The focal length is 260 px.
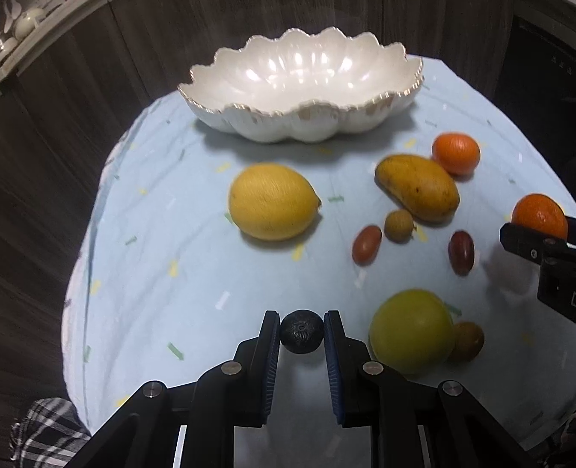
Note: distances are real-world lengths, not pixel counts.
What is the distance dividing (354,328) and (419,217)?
9.9cm

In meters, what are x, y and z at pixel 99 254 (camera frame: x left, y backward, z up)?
(0.189, -0.214, -0.016)

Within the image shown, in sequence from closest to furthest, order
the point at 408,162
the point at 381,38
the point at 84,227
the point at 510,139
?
the point at 408,162 < the point at 510,139 < the point at 381,38 < the point at 84,227

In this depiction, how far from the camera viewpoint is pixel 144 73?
47.9cm

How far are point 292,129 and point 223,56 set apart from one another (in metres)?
0.23

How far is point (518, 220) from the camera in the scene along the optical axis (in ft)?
0.39

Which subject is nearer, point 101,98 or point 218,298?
point 218,298

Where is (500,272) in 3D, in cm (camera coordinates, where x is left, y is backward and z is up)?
(-16.2, -15.1, -2.7)

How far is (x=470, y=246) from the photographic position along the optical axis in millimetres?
155

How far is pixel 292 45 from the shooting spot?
0.34 m

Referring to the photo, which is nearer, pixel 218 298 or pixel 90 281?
pixel 218 298

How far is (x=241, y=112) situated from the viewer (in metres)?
0.19

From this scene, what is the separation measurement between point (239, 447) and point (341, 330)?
105 mm

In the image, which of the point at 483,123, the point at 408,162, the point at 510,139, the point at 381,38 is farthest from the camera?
the point at 381,38

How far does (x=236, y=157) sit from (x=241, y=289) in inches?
5.62

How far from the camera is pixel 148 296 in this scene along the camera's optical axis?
0.18 metres

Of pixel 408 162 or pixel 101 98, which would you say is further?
pixel 101 98

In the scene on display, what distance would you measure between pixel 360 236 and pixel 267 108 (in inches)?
8.65

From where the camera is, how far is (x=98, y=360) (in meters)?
0.15

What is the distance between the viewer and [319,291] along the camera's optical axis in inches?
6.67

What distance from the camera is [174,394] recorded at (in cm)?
6.4

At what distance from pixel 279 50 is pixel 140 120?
0.25 metres

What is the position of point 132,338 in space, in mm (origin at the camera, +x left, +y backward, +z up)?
(121, -164, -77)
